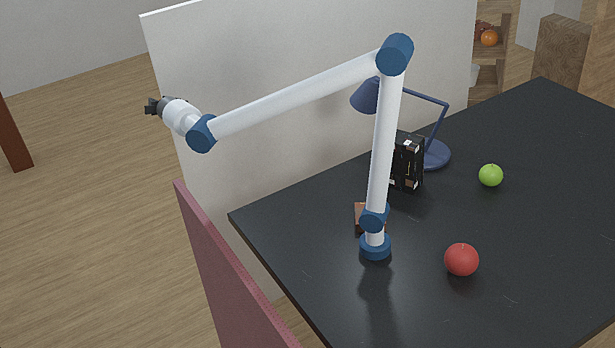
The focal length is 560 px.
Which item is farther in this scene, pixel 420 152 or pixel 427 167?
pixel 427 167

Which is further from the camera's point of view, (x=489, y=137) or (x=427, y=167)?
(x=489, y=137)

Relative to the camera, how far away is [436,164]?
156.4 centimetres

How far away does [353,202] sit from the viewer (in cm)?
149.1

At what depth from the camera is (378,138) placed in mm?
1119

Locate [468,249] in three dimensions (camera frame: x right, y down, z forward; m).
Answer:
(0.353, 0.165, 1.228)

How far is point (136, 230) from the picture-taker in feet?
8.999

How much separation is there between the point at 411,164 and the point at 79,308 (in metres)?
1.665

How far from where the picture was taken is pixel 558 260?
126.8cm

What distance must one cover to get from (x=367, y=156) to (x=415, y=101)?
0.619m

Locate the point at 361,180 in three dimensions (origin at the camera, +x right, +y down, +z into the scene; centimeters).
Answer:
(15.2, 1.7, 156.5)

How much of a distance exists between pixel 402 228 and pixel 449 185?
216 mm

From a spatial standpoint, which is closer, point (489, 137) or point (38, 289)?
point (489, 137)

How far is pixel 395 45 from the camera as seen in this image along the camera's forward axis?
98.5cm

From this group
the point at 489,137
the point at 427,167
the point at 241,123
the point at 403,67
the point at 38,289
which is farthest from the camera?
the point at 38,289

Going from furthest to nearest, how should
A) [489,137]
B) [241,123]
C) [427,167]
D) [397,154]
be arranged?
[489,137]
[427,167]
[397,154]
[241,123]

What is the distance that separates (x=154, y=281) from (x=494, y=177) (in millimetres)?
1605

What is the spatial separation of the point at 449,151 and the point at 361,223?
18.92 inches

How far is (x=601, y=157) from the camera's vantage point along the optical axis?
5.092 feet

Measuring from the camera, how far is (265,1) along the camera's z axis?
1.628 metres

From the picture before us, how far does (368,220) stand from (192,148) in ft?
1.365

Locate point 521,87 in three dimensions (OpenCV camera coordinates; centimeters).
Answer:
(72.7, -29.4, 189.3)

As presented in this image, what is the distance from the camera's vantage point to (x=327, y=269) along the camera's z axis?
1308 mm
